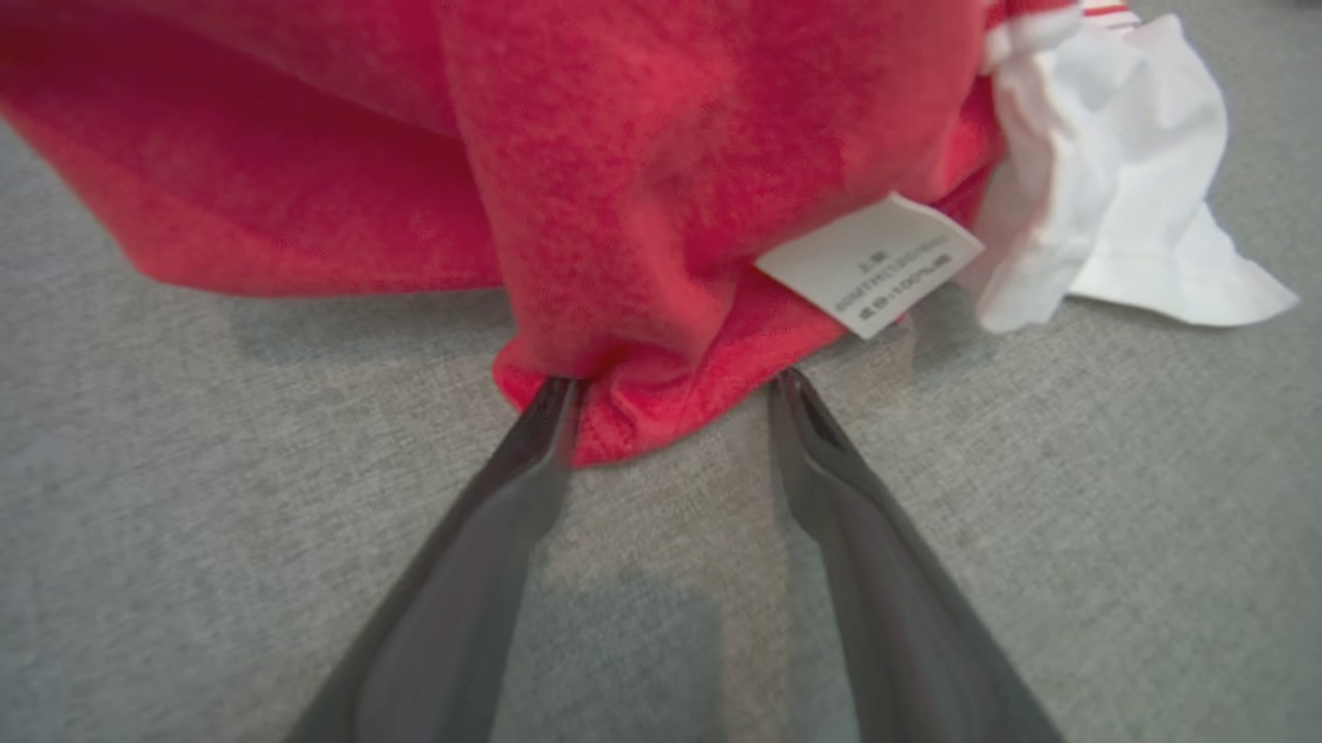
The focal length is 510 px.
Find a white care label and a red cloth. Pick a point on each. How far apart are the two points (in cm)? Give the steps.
White care label: pixel (874, 264), depth: about 8.5 cm
Red cloth: pixel (639, 412), depth: about 9.2 cm
Gap in the image plane: about 4.8 cm
Depth gap = 9.2 - 8.5 = 0.7 cm
Total distance = sqrt(gap in the image plane^2 + depth gap^2) = sqrt(4.8^2 + 0.7^2) = 4.9 cm
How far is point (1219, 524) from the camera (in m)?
0.106
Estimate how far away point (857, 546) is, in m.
0.068
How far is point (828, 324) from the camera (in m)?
0.098
